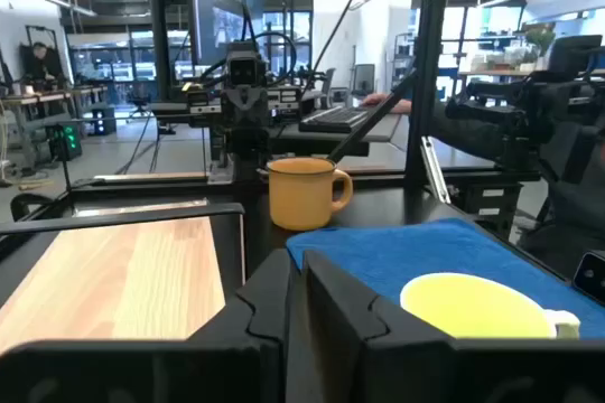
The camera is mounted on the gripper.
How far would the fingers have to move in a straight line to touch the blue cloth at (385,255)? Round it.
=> About 16 in.
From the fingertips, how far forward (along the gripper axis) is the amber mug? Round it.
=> About 16 in along the axis.
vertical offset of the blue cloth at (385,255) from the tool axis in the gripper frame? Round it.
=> Shift 7 in down.
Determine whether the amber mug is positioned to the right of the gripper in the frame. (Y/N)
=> Y
